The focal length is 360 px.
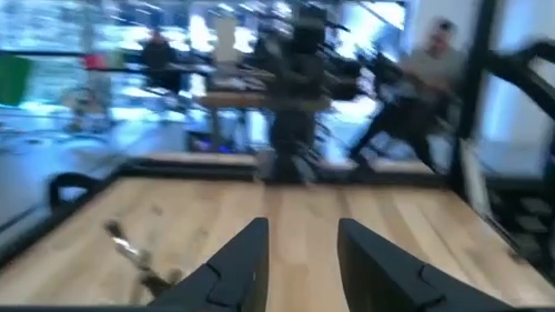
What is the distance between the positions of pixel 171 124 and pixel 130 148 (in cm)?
55.0

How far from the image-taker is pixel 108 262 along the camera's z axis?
49.7 centimetres

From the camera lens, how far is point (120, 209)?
2.167 ft

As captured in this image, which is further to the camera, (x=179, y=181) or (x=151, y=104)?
(x=151, y=104)

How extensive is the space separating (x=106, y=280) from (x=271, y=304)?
0.726 feet

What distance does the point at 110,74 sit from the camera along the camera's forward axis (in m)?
4.031

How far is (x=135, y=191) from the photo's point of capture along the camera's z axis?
29.21 inches

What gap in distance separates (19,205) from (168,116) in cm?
177.9

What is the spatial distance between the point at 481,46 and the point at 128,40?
12.978 feet

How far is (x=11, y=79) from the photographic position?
162.80 inches

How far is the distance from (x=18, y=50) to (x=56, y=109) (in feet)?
2.523

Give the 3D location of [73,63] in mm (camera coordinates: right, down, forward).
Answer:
(-2322, -1046, 4093)

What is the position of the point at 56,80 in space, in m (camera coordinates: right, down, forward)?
(-2.582, -0.876, 4.171)

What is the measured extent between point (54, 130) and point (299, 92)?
4.421 meters

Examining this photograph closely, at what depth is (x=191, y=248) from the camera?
54.0 centimetres

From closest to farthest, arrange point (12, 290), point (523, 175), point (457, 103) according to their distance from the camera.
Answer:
point (12, 290), point (457, 103), point (523, 175)

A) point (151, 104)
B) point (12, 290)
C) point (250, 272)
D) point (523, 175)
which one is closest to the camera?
point (250, 272)

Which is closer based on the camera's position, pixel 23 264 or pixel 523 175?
pixel 23 264

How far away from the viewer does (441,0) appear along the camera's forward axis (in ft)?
11.474

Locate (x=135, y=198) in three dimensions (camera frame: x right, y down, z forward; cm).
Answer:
(-28.1, 8.4, 70.5)

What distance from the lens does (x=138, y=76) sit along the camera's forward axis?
13.022 feet

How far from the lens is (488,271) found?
0.493 meters

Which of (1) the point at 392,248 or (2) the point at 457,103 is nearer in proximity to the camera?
(1) the point at 392,248
